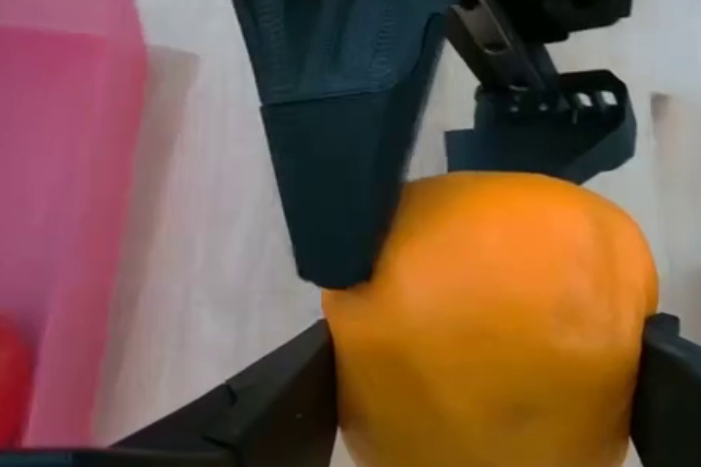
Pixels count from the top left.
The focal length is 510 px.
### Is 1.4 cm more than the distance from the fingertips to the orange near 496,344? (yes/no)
No

